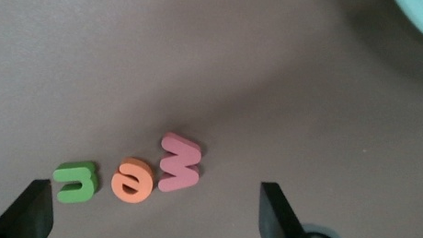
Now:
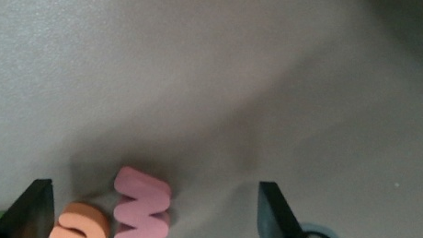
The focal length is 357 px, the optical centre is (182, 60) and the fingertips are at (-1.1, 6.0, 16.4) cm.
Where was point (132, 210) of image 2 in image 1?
[173, 163]
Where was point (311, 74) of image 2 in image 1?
[303, 66]
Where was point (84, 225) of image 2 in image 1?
[137, 172]
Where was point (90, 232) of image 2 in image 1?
[141, 177]
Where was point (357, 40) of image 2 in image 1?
[337, 44]
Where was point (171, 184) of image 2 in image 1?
[202, 144]
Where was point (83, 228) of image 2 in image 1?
[136, 175]
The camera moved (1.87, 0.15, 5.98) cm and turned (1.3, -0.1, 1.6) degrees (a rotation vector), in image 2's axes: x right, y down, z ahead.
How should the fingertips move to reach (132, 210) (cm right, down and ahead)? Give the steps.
Same point in image 1: (173, 163)
Lens distortion: small
Without the rotation = (173, 163) rotated by (-1.3, 0.1, -1.6) degrees = (177, 172)
Shift in x = 177 - 132 = 45 px
Pixels from centre = 177 - 182 = -5 px
Depth = (focal length * move right - pixels from centre * move ahead) / shift = (357 * 1.87 - (-5) * 5.98) / 45 = (667.59 - (-29.9)) / 45 = 697.49 / 45 = 15.5 cm
Right of the camera = (x - centre x) * depth / focal length = (132 - 182) * 15.5 / 357 = -2.2 cm
Down from the camera = (y - centre y) * depth / focal length = (210 - 60) * 15.5 / 357 = 6.5 cm
Offset = (right, down, depth) - fingertips = (-2.2, 6.5, 15.5) - (-1.1, 6.0, 16.4) = (-1.1, 0.5, -0.9) cm
Would closing now pinch that exact spot? yes
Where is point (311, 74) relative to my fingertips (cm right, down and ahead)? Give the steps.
Same point in image 1: (303, 66)
Lens distortion: small
Without the rotation = (303, 66) rotated by (-1.3, 0.1, -1.6) degrees = (304, 71)
Shift in x = 304 - 311 = -7 px, too small to triangulate
Depth by eye ≈ 14.8 cm
Right of the camera = (x - centre x) * depth / focal length = (311 - 182) * 14.8 / 357 = 5.3 cm
Down from the camera = (y - centre y) * depth / focal length = (74 - 60) * 14.8 / 357 = 0.6 cm
Offset = (right, down, depth) - fingertips = (5.3, 0.6, 14.8) - (-1.1, 6.0, 16.4) = (6.4, -5.4, -1.6) cm
Would closing now pinch that exact spot? no
